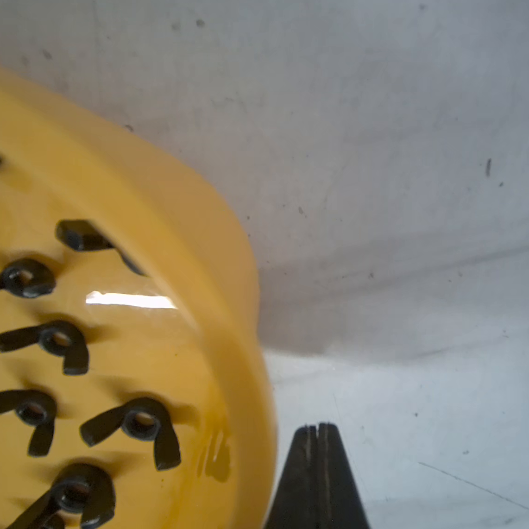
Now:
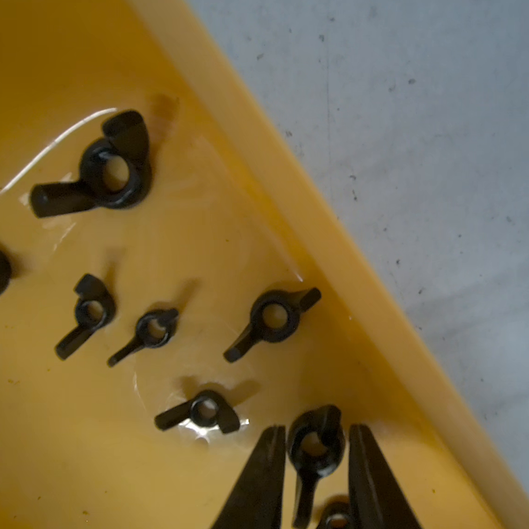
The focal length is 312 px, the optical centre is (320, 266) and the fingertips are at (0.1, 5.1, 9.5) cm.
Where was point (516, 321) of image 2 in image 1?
[299, 312]
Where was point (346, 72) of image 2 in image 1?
out of view
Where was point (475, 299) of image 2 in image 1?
[260, 284]
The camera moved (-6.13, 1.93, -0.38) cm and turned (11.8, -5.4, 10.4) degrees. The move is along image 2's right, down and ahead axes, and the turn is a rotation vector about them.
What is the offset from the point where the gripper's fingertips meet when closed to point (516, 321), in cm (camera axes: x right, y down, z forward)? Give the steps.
Match in image 1: (299, 312)
Lens distortion: small
With the camera's turn undone = (299, 312) rotated by (-11.8, 5.4, -10.4) degrees = (343, 381)
Disparity in x = 343 - 516 = -173 px
Pixels from centre = 343 - 320 = 23 px
Depth = (focal length * move right - pixels from centre * move ahead) / disparity = (312 * (-6.13) - 23 * (-0.38)) / (-173) = (-1912.56 - (-8.74)) / (-173) = -1903.82 / (-173) = 11.0 cm
Right of the camera = (x - centre x) * depth / focal length = (516 - 320) * 11.0 / 312 = 6.9 cm
Down from the camera = (y - centre y) * depth / focal length = (321 - 266) * 11.0 / 312 = 1.9 cm
From the fingertips = (right, down, depth) - fingertips = (6.9, 1.9, 11.0) - (0.1, 5.1, 9.5) = (6.8, -3.2, 1.5) cm
Between the fingers? no
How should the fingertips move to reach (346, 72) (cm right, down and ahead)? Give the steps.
Match in image 1: out of view, so can't triangulate
Depth by eye: about 9.9 cm
Right of the camera: about 0.8 cm
Down from the camera: about -5.8 cm
From the fingertips = (right, down, depth) - fingertips = (0.8, -5.8, 9.9) - (0.1, 5.1, 9.5) = (0.7, -10.9, 0.4) cm
Between the fingers? no
